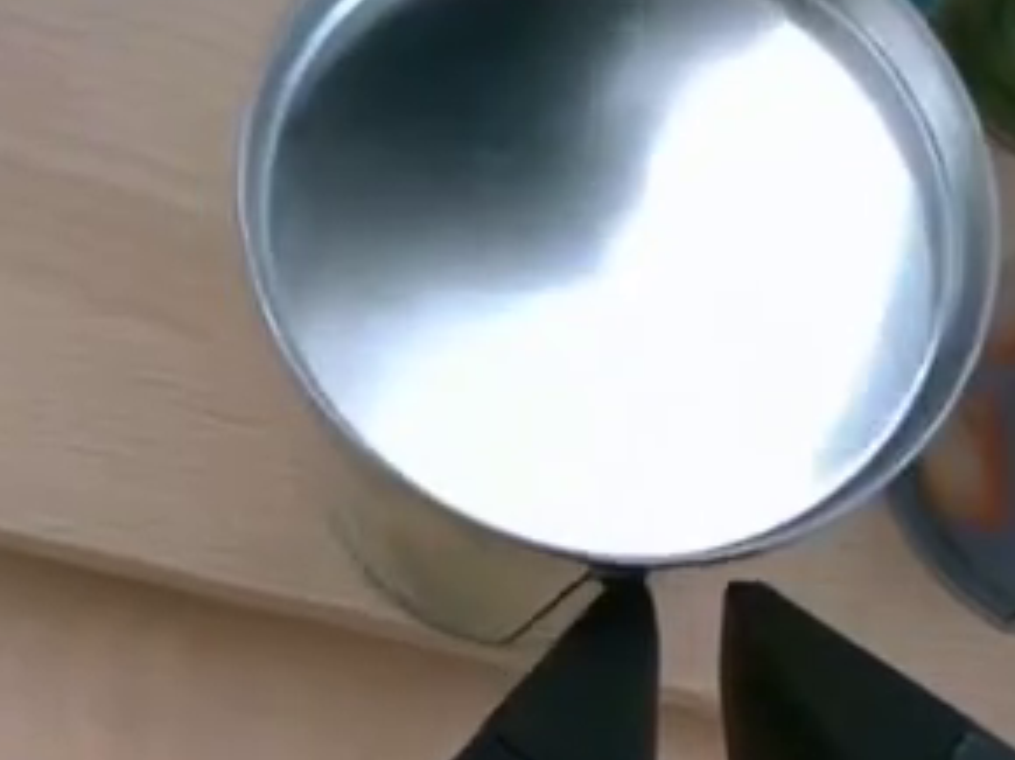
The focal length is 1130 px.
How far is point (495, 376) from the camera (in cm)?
9.7
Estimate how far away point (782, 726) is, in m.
0.08
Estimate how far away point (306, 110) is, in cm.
10.1
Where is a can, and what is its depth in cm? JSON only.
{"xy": [607, 274], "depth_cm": 10.2}
